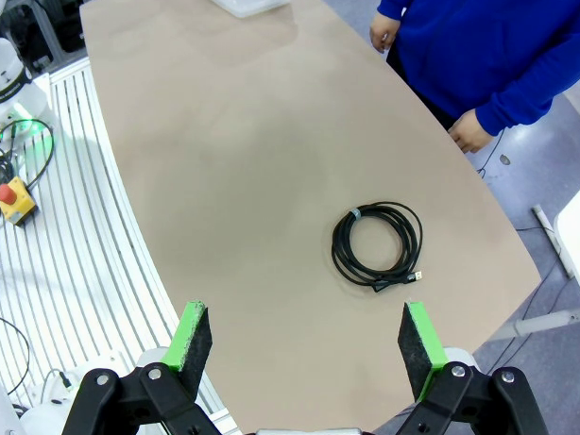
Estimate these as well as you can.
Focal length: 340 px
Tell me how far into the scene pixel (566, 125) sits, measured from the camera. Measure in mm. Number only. 2084
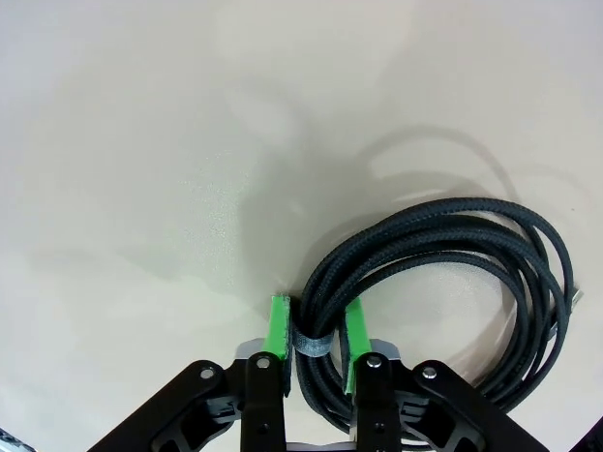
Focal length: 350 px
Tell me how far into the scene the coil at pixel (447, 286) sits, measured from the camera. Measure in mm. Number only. 146
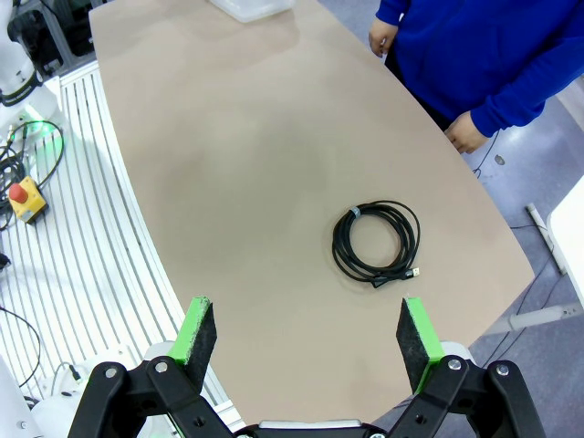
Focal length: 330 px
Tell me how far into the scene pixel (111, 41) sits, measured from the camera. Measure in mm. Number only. 642
